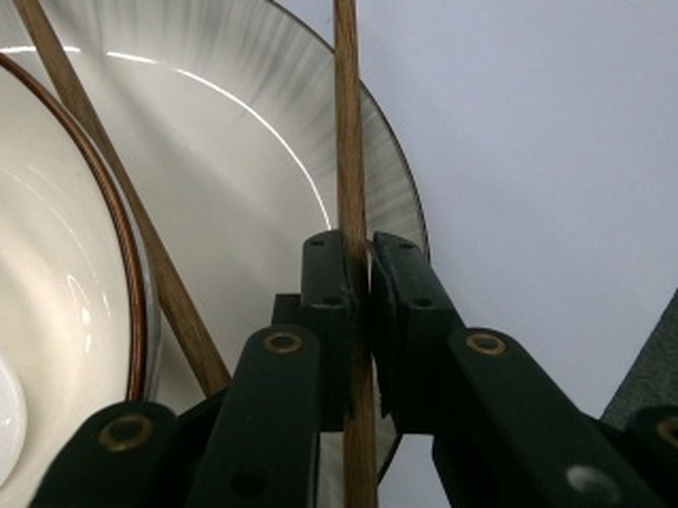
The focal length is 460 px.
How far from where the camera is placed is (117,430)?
56mm

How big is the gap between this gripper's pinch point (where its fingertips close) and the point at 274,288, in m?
0.030

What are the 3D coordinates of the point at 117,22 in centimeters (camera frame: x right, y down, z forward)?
(-6.5, -6.8, 13.1)

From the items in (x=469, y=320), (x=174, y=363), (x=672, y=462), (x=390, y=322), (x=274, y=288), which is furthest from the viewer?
(x=469, y=320)

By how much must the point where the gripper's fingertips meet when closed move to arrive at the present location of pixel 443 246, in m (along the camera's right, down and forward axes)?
(0.031, -0.009, 0.043)

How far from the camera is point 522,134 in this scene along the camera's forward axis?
17.0 cm

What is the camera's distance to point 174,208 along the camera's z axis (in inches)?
5.14

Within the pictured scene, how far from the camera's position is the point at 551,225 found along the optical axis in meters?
0.165

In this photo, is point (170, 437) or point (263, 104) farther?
point (263, 104)

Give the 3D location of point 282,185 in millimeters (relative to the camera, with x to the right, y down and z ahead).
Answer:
(-17, -20, 136)

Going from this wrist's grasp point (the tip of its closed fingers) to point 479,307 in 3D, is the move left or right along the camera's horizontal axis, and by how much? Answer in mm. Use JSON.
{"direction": "right", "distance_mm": 43}

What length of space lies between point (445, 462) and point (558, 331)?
0.102 metres

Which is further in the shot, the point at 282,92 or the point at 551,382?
the point at 282,92

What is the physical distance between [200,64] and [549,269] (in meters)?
0.133

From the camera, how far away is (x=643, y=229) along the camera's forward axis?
0.566 feet

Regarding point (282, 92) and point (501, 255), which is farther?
point (501, 255)

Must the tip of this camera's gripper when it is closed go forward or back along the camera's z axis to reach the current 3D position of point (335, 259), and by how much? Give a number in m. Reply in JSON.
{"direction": "back", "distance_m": 0.022}

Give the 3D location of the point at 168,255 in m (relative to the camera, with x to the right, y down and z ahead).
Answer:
(-0.047, 0.000, 0.126)

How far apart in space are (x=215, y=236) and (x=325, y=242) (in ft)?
0.156

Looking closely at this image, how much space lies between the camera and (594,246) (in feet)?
0.548

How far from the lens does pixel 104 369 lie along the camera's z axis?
10.9cm

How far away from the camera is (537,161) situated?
16.9 cm

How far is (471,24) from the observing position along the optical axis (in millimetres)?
176

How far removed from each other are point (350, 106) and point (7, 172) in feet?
0.263

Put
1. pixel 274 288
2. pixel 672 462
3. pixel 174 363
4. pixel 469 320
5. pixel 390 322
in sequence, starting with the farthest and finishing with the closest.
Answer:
1. pixel 469 320
2. pixel 274 288
3. pixel 174 363
4. pixel 390 322
5. pixel 672 462

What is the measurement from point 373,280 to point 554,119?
12.2 cm
